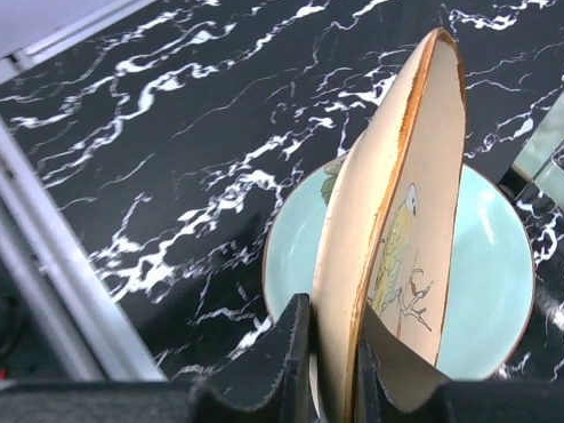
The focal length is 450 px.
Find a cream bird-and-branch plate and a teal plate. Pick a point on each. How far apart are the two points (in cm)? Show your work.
Cream bird-and-branch plate: pixel (372, 249), depth: about 10.6 cm
Teal plate: pixel (492, 271), depth: about 32.2 cm
Offset in the image plane: about 10.6 cm
Depth offset = 32.2 - 10.6 = 21.6 cm
Distance = sqrt(offset in the image plane^2 + depth offset^2) = sqrt(10.6^2 + 21.6^2) = 24.1 cm
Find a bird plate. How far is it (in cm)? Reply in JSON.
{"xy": [388, 197], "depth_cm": 10.6}
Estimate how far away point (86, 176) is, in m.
0.38
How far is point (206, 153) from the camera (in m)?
0.39
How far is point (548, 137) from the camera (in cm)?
29.1
